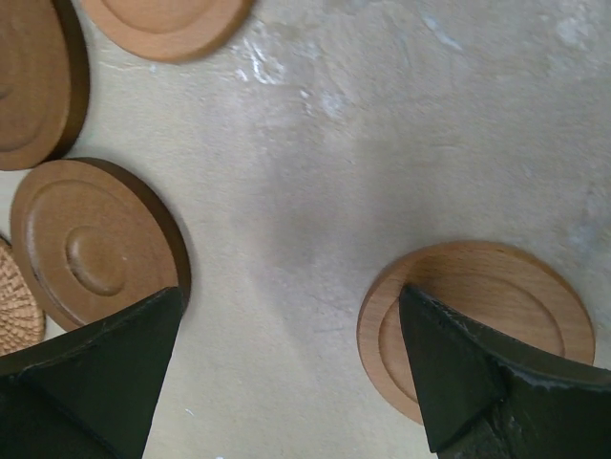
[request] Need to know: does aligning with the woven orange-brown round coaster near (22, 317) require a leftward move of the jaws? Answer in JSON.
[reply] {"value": true}
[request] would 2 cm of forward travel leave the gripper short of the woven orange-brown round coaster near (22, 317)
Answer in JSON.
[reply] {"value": true}
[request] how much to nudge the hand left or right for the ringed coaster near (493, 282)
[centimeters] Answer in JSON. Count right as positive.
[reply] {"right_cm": 7.8}
